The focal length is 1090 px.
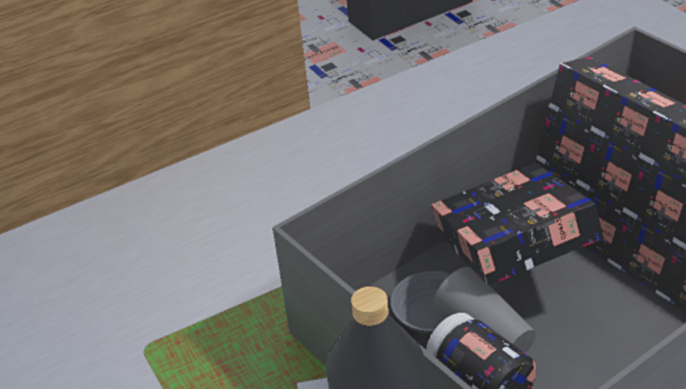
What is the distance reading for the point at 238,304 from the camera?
1.363m

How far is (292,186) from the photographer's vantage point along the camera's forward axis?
1.538 m

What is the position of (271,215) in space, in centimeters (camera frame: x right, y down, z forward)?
(-9.8, 2.9, 149.3)

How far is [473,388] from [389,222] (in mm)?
320

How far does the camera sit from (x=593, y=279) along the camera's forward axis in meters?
1.342

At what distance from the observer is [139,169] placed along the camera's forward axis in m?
2.445

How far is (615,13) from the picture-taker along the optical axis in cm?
182.6

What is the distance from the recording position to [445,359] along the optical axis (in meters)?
1.086

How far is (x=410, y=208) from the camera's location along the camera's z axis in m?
1.344

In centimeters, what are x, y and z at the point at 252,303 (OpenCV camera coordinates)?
(-11.4, 13.6, 136.3)

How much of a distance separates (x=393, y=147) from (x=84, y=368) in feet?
1.824

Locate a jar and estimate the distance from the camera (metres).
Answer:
(483,360), 1.057 metres

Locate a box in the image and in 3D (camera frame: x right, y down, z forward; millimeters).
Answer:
[517, 223], at (195, 32, 1218)

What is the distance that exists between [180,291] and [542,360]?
0.466m

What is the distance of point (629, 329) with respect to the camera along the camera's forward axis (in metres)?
1.274
